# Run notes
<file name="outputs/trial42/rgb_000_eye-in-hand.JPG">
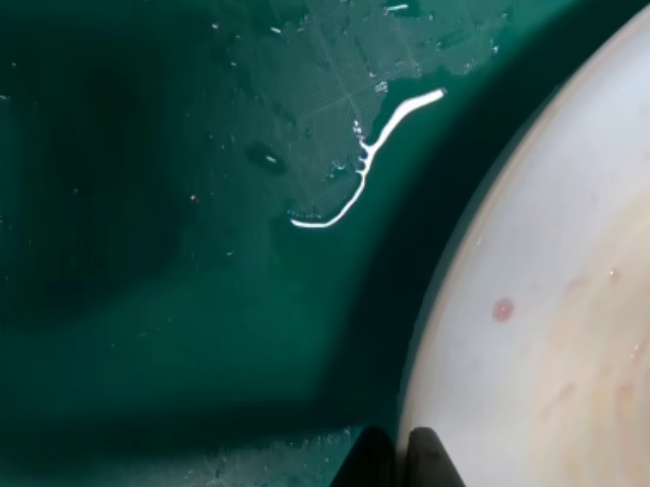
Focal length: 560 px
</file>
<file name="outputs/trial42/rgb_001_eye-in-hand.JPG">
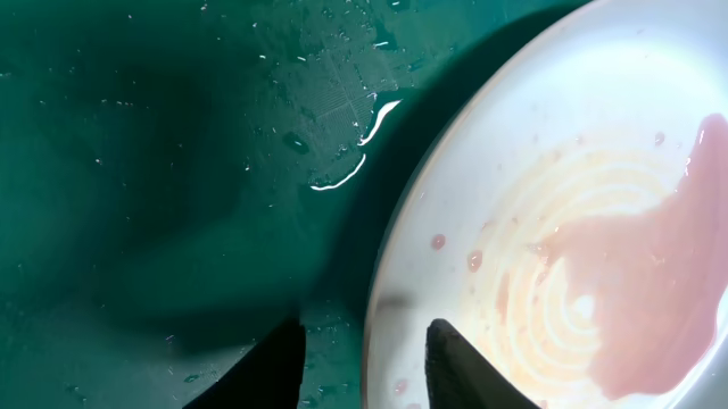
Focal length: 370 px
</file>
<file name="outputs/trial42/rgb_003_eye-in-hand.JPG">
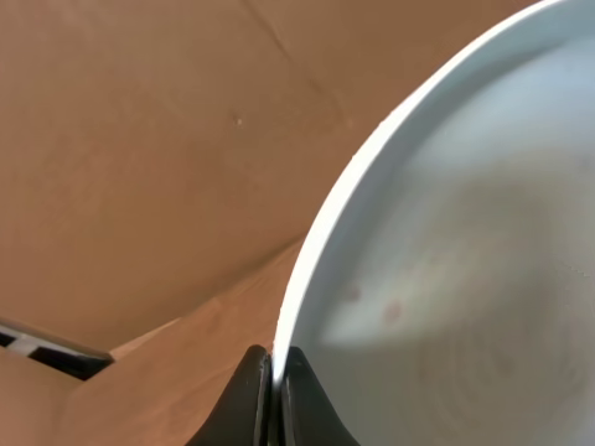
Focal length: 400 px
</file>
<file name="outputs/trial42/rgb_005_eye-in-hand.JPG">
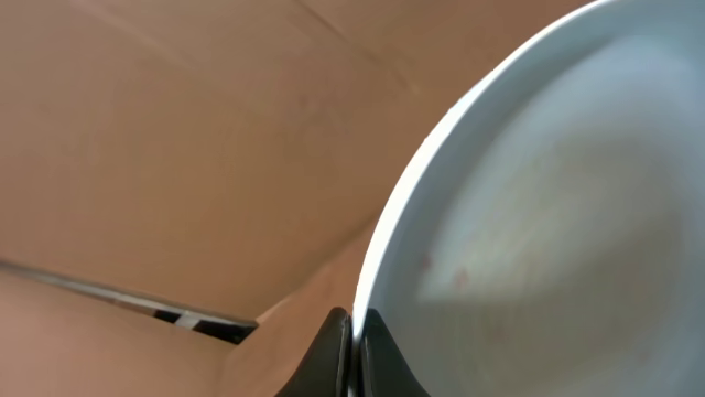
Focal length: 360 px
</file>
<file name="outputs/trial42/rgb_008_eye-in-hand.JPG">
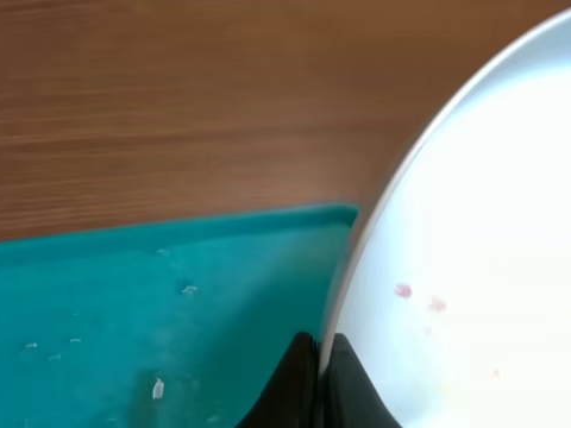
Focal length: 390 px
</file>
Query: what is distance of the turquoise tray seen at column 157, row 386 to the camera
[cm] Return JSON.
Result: {"value_cm": 27.8}
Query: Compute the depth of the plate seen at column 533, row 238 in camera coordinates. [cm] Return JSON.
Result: {"value_cm": 11.7}
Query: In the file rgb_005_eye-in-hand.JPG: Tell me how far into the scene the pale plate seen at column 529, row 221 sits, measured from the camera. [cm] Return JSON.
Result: {"value_cm": 12.0}
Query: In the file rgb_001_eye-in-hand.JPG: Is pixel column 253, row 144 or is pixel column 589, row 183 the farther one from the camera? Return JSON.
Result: {"value": "pixel column 589, row 183"}
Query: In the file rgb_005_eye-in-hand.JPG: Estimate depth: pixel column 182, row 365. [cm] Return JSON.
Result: {"value_cm": 90.0}
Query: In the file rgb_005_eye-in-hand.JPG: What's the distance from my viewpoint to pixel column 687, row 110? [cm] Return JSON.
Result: {"value_cm": 13.1}
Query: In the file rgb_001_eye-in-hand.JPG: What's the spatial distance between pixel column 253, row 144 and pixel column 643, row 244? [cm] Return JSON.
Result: {"value_cm": 14.0}
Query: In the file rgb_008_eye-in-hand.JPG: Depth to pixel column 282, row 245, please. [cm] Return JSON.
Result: {"value_cm": 31.1}
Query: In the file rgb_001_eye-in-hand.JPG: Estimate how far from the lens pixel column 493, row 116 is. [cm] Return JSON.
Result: {"value_cm": 10.2}
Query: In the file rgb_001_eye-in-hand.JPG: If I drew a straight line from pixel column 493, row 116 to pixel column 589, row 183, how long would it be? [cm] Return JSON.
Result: {"value_cm": 4.5}
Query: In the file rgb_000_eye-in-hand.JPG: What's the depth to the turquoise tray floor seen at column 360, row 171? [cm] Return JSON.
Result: {"value_cm": 9.4}
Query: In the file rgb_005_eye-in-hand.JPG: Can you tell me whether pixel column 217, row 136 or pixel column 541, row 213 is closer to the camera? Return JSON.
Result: {"value": "pixel column 541, row 213"}
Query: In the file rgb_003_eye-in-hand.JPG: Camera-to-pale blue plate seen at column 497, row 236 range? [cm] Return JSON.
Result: {"value_cm": 12.5}
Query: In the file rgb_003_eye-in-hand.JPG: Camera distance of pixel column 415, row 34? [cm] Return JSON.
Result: {"value_cm": 46.3}
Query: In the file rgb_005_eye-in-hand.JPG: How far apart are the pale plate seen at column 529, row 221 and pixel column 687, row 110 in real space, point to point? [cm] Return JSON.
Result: {"value_cm": 7.7}
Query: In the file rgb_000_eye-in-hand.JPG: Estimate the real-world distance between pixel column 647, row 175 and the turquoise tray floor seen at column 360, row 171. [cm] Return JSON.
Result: {"value_cm": 5.7}
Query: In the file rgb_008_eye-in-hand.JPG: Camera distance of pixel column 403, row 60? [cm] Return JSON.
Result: {"value_cm": 36.9}
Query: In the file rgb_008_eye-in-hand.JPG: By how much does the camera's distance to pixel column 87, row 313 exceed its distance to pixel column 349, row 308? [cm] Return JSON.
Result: {"value_cm": 18.6}
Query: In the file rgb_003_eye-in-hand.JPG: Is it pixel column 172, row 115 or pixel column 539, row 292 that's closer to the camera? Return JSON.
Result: {"value": "pixel column 539, row 292"}
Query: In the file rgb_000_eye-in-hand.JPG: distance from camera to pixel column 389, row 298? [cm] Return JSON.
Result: {"value_cm": 9.9}
